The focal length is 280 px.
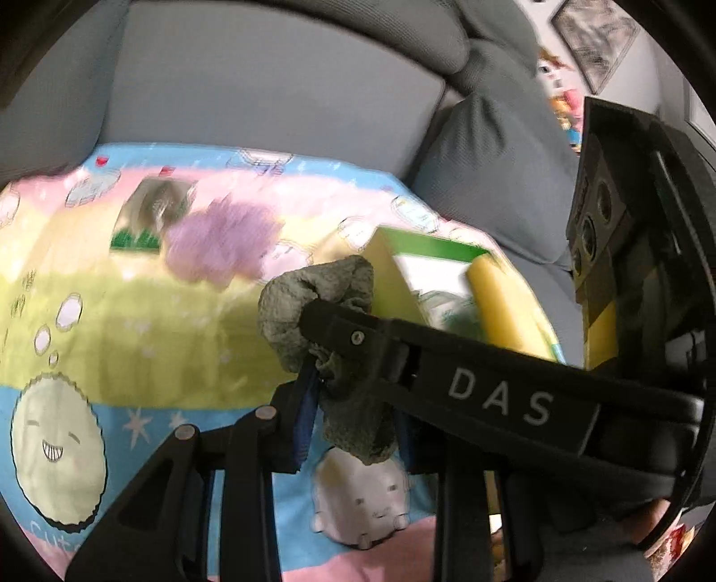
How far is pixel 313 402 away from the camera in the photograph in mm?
94

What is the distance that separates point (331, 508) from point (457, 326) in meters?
0.160

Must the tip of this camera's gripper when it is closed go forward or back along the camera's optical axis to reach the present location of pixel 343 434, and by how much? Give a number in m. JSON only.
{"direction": "back", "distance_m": 0.031}

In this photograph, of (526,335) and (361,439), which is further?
(526,335)

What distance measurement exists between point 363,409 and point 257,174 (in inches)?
15.97

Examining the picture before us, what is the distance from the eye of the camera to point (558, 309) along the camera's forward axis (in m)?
0.642

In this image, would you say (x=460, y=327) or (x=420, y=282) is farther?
(x=420, y=282)

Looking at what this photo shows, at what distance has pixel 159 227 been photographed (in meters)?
0.199

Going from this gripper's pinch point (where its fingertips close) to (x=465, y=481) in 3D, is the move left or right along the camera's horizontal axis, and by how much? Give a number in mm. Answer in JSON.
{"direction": "right", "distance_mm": 24}

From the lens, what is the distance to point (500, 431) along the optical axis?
3.2 centimetres

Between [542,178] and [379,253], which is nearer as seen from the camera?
[379,253]

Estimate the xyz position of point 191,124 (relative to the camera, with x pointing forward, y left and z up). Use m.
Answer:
(0.364, 0.309, 0.309)

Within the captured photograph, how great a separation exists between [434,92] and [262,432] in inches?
28.50

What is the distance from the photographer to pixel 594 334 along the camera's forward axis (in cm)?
7.6

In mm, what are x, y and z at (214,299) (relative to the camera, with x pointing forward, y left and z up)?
(213, 125, -6)

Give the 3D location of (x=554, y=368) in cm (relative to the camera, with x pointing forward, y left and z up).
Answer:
(3.0, -2.7, -1.1)

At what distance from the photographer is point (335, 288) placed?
124 mm

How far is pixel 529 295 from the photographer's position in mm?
495

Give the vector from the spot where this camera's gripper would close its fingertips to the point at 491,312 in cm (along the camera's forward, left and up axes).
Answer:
(4.3, -9.1, 2.1)

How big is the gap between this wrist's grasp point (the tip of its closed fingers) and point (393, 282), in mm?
114

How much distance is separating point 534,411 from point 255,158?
514 millimetres

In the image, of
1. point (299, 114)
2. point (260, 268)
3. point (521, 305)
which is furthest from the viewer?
point (299, 114)

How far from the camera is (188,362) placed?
17.0cm

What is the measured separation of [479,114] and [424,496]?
647mm

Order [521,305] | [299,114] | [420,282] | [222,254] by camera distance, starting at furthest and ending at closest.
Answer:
[299,114] > [420,282] > [222,254] > [521,305]

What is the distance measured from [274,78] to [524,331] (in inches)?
21.51

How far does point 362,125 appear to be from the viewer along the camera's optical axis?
0.509 metres
